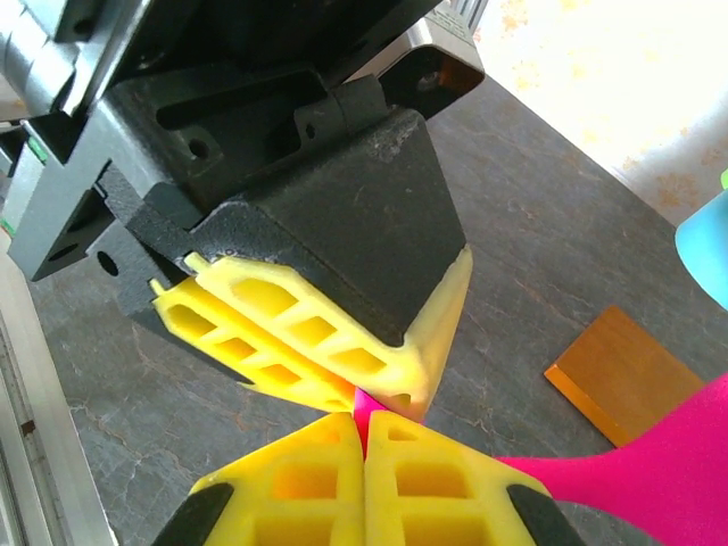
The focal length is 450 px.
Which one's nearer, point (x=132, y=408) or point (x=225, y=340)?
[A] point (x=132, y=408) [B] point (x=225, y=340)

[B] point (x=225, y=340)

the depth at point (x=631, y=337)?
[A] 0.27 m [B] 0.11 m [C] 0.18 m [D] 0.42 m

[D] 0.42 m

How far from the camera would you say point (x=325, y=152) is?
[A] 0.12 m [B] 0.08 m

[B] 0.08 m

dist point (x=305, y=273) to point (x=458, y=379)?
[A] 0.65 m [B] 0.32 m

[B] 0.32 m

Quick one: depth of point (x=305, y=273)?
[A] 0.12 m [B] 0.07 m [C] 0.21 m [D] 0.38 m

[B] 0.07 m

